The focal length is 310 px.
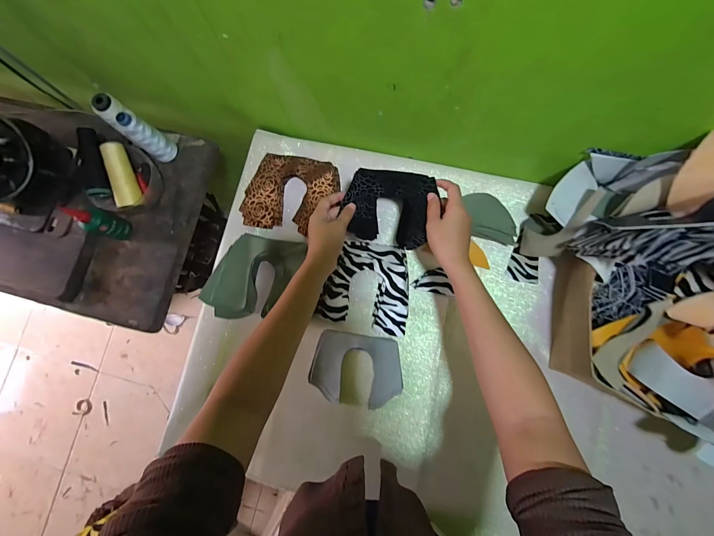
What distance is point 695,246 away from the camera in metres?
0.326

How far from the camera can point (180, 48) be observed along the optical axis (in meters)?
0.462

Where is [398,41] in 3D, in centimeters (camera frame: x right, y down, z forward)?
(4.6, -25.1, 34.9)

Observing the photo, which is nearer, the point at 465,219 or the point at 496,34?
the point at 496,34

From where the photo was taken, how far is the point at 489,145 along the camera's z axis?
48.9 cm

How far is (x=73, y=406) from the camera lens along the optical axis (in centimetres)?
126.1

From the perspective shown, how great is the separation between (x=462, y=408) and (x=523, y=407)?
0.199 metres

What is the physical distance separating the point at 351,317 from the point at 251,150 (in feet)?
1.212

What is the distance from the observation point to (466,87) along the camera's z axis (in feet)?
1.281

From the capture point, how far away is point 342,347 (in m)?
0.536

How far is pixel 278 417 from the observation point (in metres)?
0.531

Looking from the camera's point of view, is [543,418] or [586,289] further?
[586,289]

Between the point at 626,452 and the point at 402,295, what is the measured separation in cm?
41.5

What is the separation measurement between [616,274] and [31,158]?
0.910 metres

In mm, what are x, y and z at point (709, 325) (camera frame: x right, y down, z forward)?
(415, 68, 367)

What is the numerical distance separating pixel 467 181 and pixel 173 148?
561 mm

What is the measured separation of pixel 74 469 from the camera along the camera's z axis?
1219 millimetres

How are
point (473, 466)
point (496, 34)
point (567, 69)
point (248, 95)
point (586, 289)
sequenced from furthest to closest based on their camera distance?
1. point (248, 95)
2. point (473, 466)
3. point (586, 289)
4. point (567, 69)
5. point (496, 34)

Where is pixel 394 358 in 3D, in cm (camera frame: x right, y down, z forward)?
(6.4, 15.3, 52.5)

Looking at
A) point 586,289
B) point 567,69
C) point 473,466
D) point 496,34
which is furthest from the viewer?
point 473,466

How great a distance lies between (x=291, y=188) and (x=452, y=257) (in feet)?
1.089

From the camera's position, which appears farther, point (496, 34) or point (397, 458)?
point (397, 458)

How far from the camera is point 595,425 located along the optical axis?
0.486 metres
